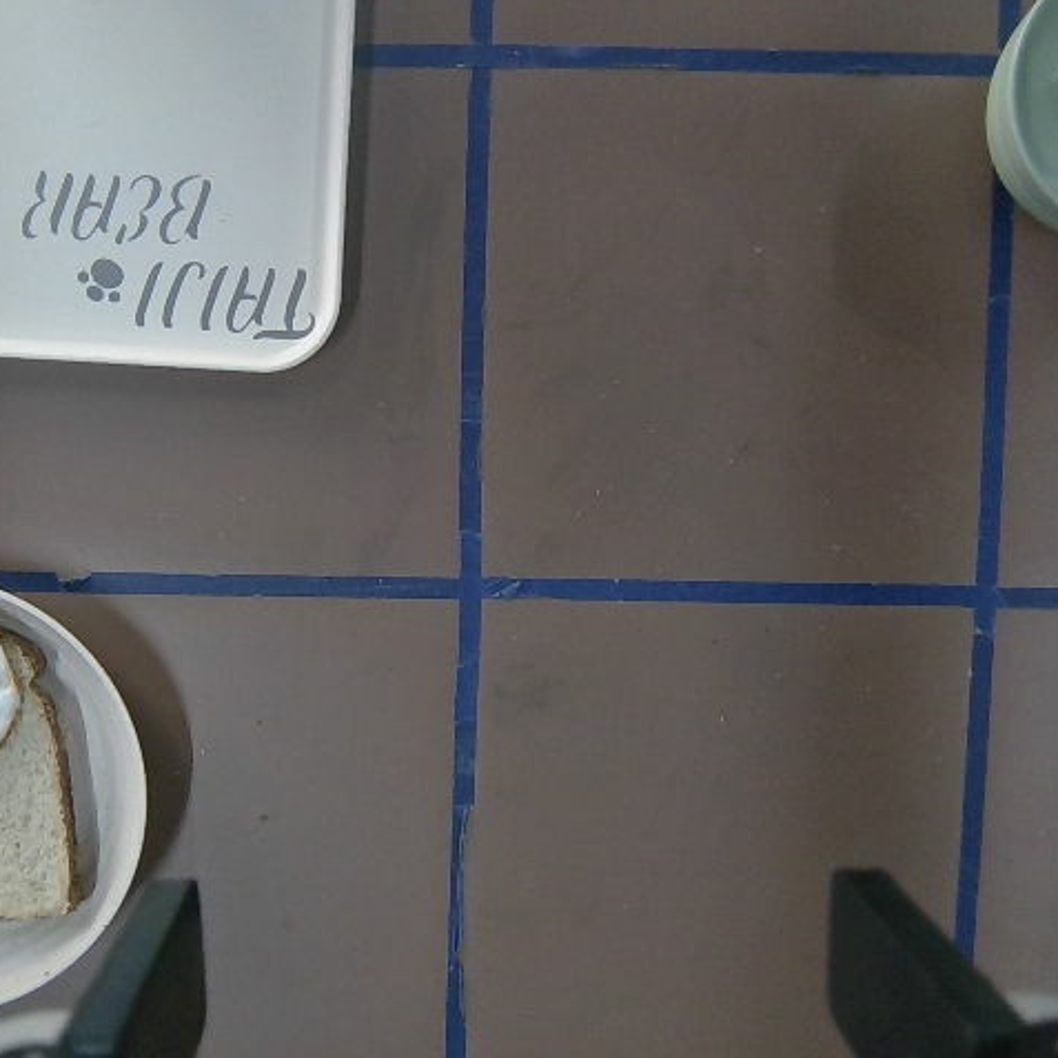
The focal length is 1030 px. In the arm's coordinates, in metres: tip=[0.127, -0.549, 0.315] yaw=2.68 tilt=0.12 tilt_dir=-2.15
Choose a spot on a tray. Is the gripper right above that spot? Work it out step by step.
Tray: at (36, 176)
Where the gripper would land: (453, 655)
Error right in the image: about -0.182 m
Error up in the image: about 0.220 m
Image right, in the arm's axes = (cos(yaw), sin(yaw)) = (cos(2.68), sin(2.68)) = (-0.895, 0.445)
Image up, in the arm's axes = (-sin(yaw), cos(yaw)) = (-0.445, -0.895)
Move = error right * image right + error up * image up = -0.182 * (-0.895, 0.445) + 0.220 * (-0.445, -0.895) = (0.065, -0.278) m
Goal = tip + move = (0.127, -0.549) + (0.065, -0.278) = (0.192, -0.827) m
Length of the move = sqrt(0.065^2 + (-0.278)^2) = 0.285 m
Lined up (within 0.02 m)? 0.285 >= 0.02, so no
